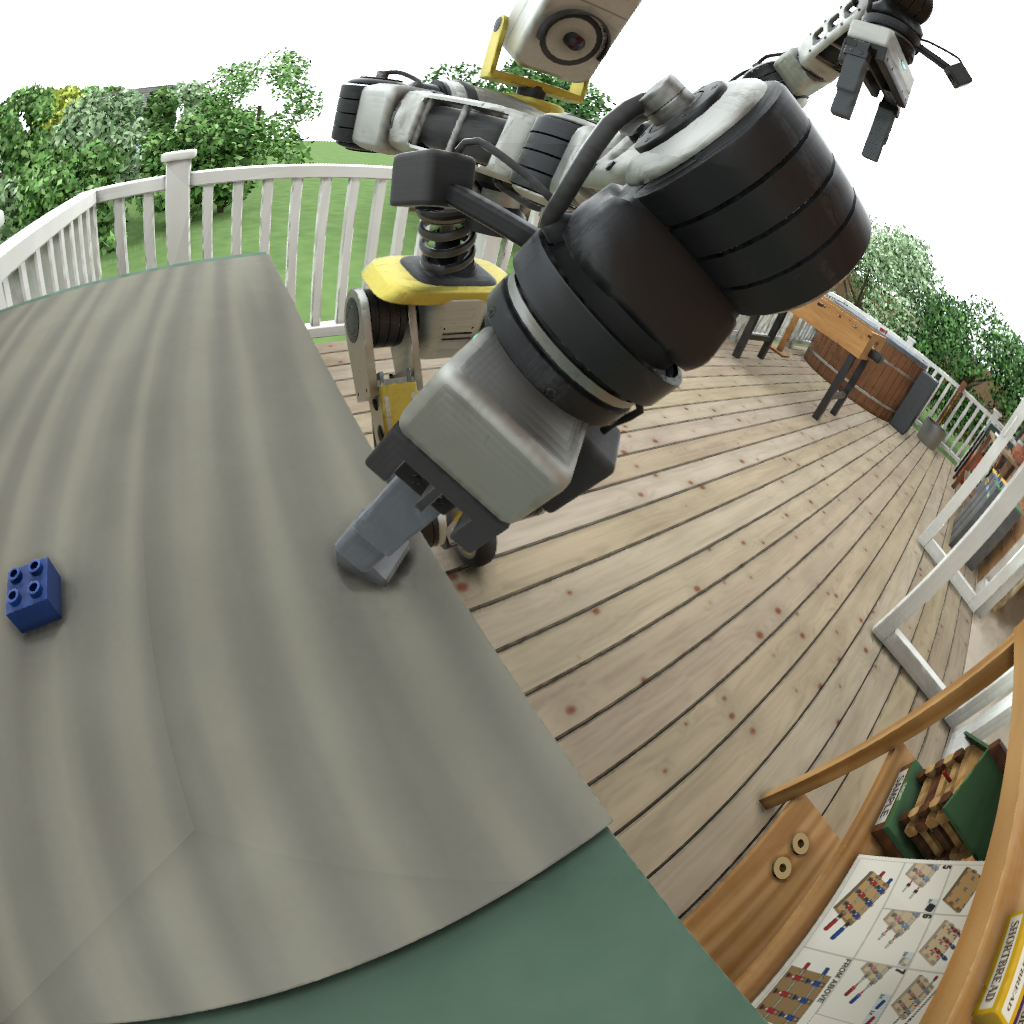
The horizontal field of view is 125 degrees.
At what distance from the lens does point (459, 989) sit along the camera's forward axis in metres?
0.12

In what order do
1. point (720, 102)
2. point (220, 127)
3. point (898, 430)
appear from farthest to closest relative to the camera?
point (220, 127), point (898, 430), point (720, 102)

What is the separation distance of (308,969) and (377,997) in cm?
3.2

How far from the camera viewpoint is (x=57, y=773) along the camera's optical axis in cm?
11.9

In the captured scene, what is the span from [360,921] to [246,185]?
9.54 meters

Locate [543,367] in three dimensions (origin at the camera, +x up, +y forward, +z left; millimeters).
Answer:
(42, 131, -9)

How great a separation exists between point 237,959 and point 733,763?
51.81 inches

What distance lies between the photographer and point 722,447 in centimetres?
233.5

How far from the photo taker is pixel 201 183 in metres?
1.21

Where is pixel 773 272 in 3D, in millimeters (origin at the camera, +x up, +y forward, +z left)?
(63, 100, -69)

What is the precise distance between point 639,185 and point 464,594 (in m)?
1.24

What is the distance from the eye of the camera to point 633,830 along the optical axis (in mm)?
902

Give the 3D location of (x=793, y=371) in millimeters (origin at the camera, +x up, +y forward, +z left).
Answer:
(1449, 4098, -2904)

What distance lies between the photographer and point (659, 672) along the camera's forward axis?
1.25 m

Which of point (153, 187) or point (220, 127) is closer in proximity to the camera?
point (153, 187)

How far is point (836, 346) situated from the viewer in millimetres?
4169

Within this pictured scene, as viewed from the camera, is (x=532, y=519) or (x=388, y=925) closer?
(x=388, y=925)

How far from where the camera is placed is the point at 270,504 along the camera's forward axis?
270mm

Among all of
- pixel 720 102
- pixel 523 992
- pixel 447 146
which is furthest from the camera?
pixel 447 146

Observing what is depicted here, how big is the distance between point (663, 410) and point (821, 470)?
1183 mm

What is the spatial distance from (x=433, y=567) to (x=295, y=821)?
15.8 centimetres

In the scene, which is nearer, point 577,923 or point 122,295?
point 577,923

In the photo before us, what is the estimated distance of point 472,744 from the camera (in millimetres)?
199
